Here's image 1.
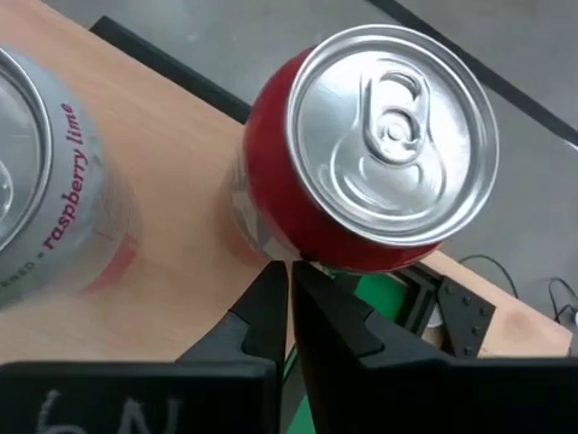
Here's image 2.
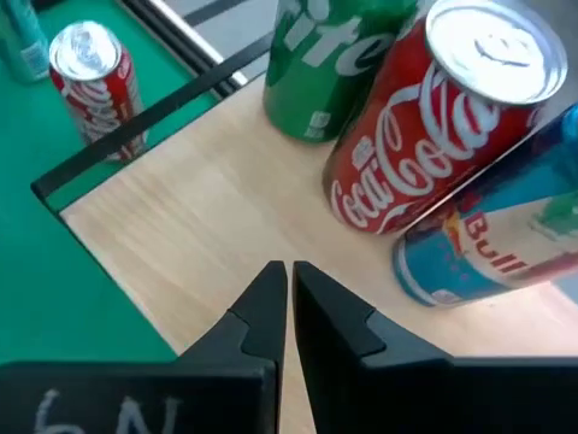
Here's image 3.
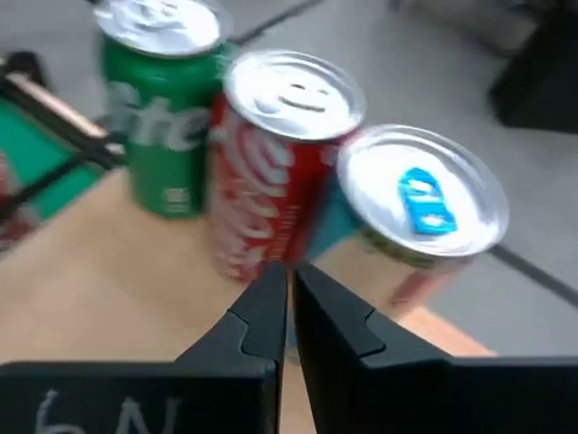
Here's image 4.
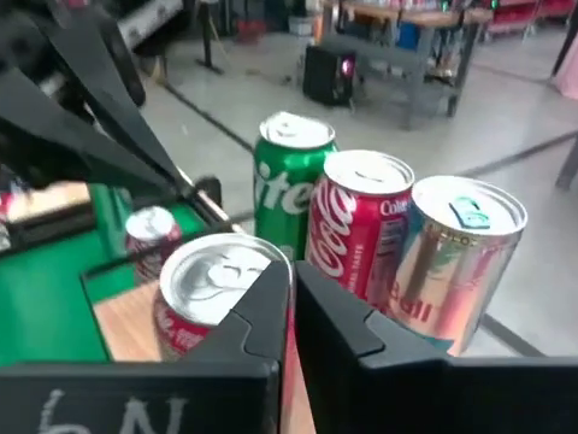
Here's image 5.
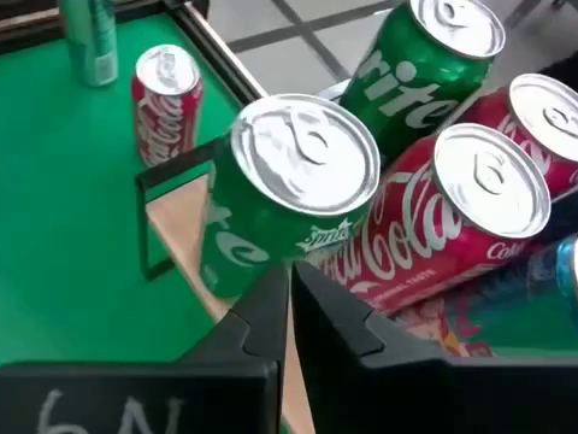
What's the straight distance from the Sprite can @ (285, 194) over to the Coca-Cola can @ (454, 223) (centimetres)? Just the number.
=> 7.0
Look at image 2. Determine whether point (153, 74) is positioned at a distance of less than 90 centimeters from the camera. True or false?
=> true
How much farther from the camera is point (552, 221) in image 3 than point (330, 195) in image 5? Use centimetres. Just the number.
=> 160.8
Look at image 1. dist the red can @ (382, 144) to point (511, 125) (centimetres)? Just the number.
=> 167.6
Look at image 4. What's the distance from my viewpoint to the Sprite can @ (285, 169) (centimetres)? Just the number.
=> 27.0
